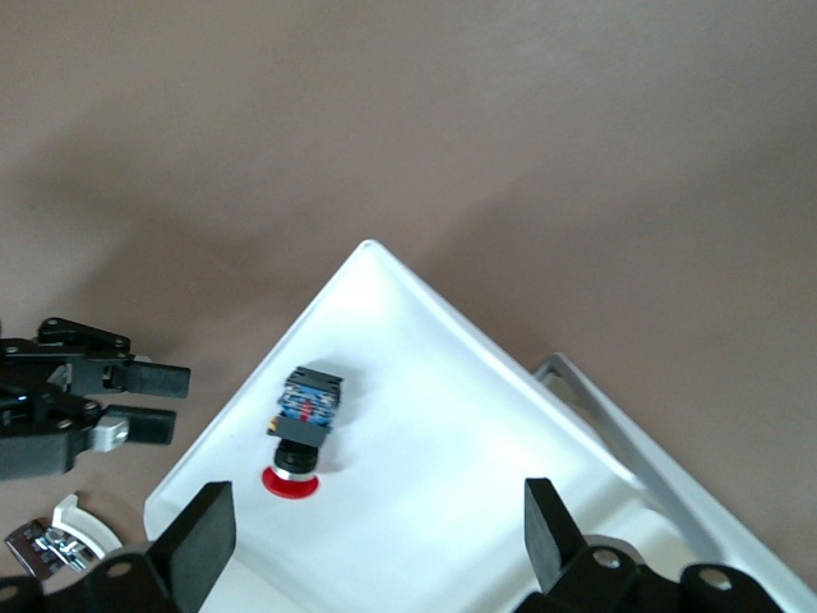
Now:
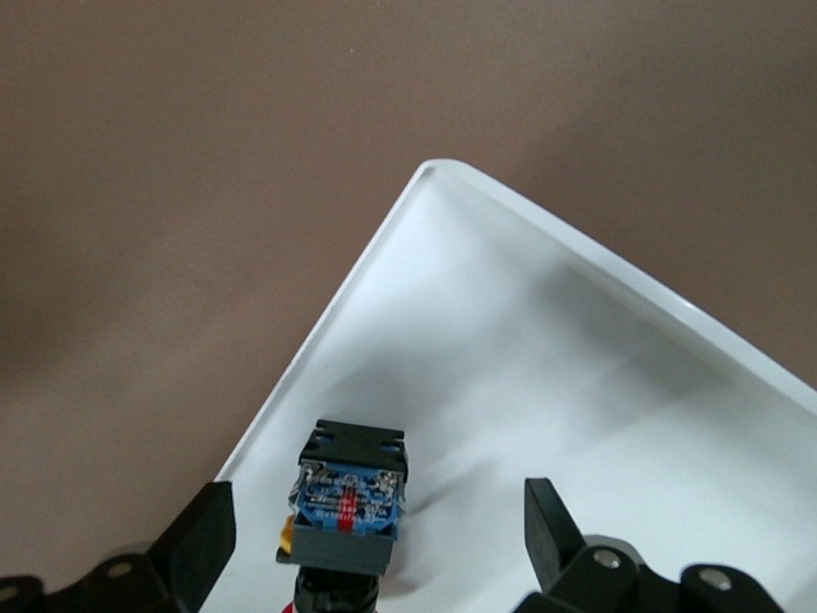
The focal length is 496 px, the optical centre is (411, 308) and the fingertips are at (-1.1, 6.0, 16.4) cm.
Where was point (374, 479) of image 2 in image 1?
[322, 397]
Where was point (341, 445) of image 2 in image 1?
[307, 379]
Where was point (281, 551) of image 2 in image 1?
[270, 430]
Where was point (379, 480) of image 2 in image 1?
[324, 398]
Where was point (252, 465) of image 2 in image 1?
[259, 386]
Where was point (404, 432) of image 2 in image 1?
[342, 378]
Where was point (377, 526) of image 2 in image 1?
[319, 421]
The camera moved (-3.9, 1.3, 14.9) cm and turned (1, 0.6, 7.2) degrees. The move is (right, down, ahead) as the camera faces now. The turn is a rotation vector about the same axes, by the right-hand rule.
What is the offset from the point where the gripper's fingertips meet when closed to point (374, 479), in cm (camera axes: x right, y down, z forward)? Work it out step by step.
In image 1: (322, 397)
Lens distortion: small
Corrected for the turn = (322, 397) rotated by (-1, -0.6, -7.2) degrees = (329, 417)
Shift in y = 417 - 479 = -62 px
Pixels from centre = 417 - 308 = 109 px
Depth = (focal length * move down - pixels from centre * move ahead) / shift = (496 * 1.3 - 109 * 14.9) / (-62) = (644.8 - 1624.1) / (-62) = -979.3 / (-62) = 15.8 cm
Right of the camera = (x - centre x) * depth / focal length = (374 - 411) * 15.8 / 496 = -1.2 cm
Down from the camera = (y - centre y) * depth / focal length = (479 - 308) * 15.8 / 496 = 5.4 cm
From the fingertips = (right, down, depth) - fingertips = (-1.2, 5.4, 15.8) - (-1.1, 6.0, 16.4) = (-0.1, -0.6, -0.6) cm
If I closed now, would that point be between the fingertips? yes
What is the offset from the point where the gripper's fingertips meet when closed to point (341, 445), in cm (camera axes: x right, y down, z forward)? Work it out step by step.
In image 1: (307, 379)
Lens distortion: small
Corrected for the turn = (307, 379) rotated by (-1, -0.6, -7.2) degrees = (312, 401)
Shift in y = 401 - 445 = -44 px
Pixels from centre = 401 - 308 = 93 px
Depth = (focal length * move down - pixels from centre * move ahead) / shift = (496 * 1.3 - 93 * 14.9) / (-44) = (644.8 - 1385.7) / (-44) = -740.9 / (-44) = 16.8 cm
Right of the camera = (x - centre x) * depth / focal length = (341 - 411) * 16.8 / 496 = -2.4 cm
Down from the camera = (y - centre y) * depth / focal length = (445 - 308) * 16.8 / 496 = 4.6 cm
From the fingertips = (right, down, depth) - fingertips = (-2.4, 4.6, 16.8) - (-1.1, 6.0, 16.4) = (-1.3, -1.4, 0.4) cm
If I closed now, would that point be between the fingertips? maybe
